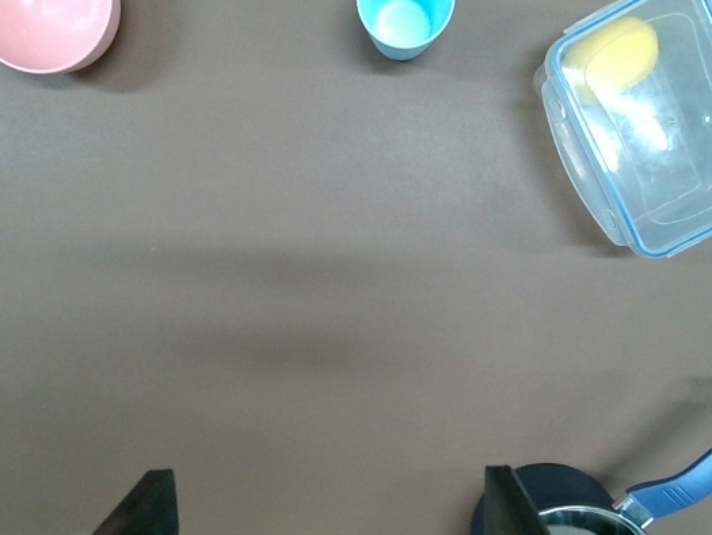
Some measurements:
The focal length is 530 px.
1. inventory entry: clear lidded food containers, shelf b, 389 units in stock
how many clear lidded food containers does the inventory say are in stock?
the inventory lists 389 units in stock.
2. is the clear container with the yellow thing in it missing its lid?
no, the lid is on
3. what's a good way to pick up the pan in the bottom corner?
grab it by its handle and keep it level as you lift.
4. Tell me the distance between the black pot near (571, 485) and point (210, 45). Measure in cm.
55.3
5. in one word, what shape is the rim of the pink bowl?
round
